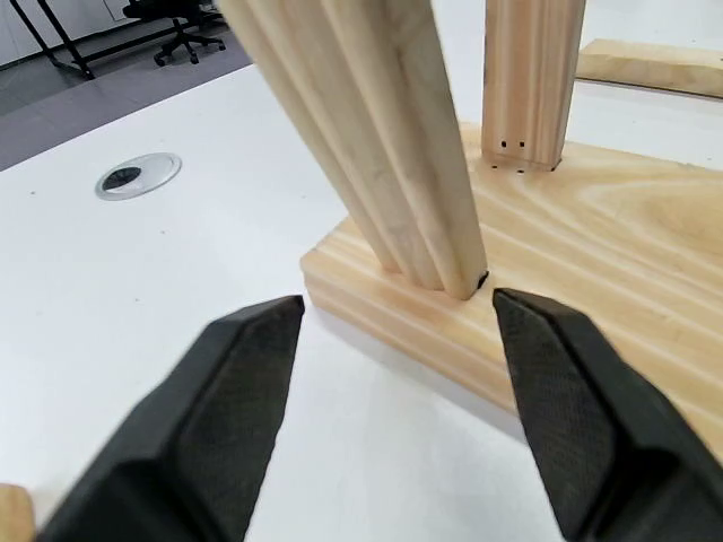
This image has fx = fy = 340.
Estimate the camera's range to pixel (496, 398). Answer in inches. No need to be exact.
Roughly 5 inches
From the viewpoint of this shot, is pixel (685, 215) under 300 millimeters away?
Yes
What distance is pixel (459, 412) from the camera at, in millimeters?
Roughly 125 millimeters
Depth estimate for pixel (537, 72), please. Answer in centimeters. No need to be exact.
Roughly 15 centimeters
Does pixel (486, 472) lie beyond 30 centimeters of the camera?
No
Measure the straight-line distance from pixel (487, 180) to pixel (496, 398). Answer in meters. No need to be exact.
Roughly 0.11 meters
